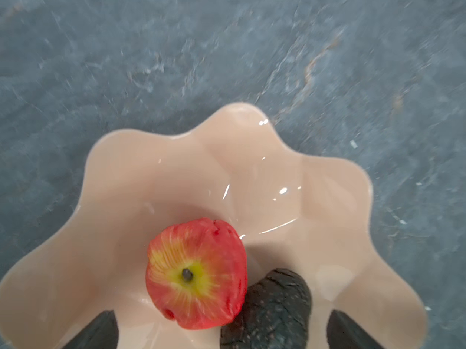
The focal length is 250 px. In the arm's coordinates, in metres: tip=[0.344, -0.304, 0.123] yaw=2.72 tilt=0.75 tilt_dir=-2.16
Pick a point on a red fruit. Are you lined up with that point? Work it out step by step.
Red fruit: at (197, 277)
Going straight down, the gripper lands at: (207, 300)
Offset right in the picture ≈ -0.006 m
Offset up in the picture ≈ 0.013 m
Picture right, in the arm's axes = (cos(yaw), sin(yaw)) = (cos(2.72), sin(2.72)) = (-0.912, 0.409)
Picture up, in the arm's axes = (-sin(yaw), cos(yaw)) = (-0.409, -0.912)
Move = offset right × picture right + offset up × picture up = -0.006 × (-0.912, 0.409) + 0.013 × (-0.409, -0.912) = (0.000, -0.014) m
Goal = tip + move = (0.344, -0.304) + (0.000, -0.014) = (0.344, -0.318) m
Distance to move = √(0.000² + (-0.014)²) = 0.014 m
Lined up (within 0.02 m)? 0.014 < 0.02, so yes
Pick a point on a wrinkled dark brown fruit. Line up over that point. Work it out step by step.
Wrinkled dark brown fruit: at (264, 339)
Going straight down, the gripper lands at: (207, 300)
Offset right in the picture ≈ 0.036 m
Offset up in the picture ≈ -0.022 m
Picture right, in the arm's axes = (cos(yaw), sin(yaw)) = (cos(2.72), sin(2.72)) = (-0.912, 0.409)
Picture up, in the arm's axes = (-sin(yaw), cos(yaw)) = (-0.409, -0.912)
Move = offset right × picture right + offset up × picture up = 0.036 × (-0.912, 0.409) + (-0.022) × (-0.409, -0.912) = (-0.024, 0.035) m
Goal = tip + move = (0.344, -0.304) + (-0.024, 0.035) = (0.320, -0.269) m
Distance to move = √((-0.024)² + 0.035²) = 0.042 m
Already lined up (within 0.02 m)? 0.042 ≥ 0.02, so no
